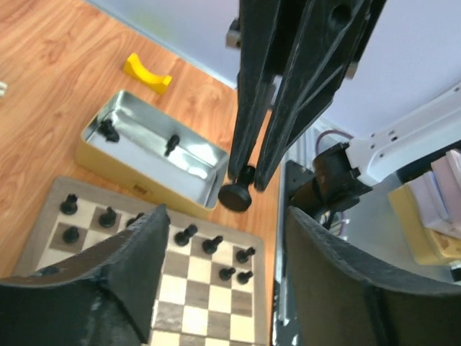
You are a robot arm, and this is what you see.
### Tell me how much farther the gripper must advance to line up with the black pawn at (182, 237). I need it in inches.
Estimated 4.1 inches.

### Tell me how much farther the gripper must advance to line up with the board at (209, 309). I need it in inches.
Estimated 1.1 inches.

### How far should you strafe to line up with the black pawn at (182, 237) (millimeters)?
Close to 57 millimeters left.

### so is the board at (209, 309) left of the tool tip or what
yes

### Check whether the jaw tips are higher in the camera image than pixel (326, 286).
Yes.

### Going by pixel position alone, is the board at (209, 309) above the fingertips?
No.

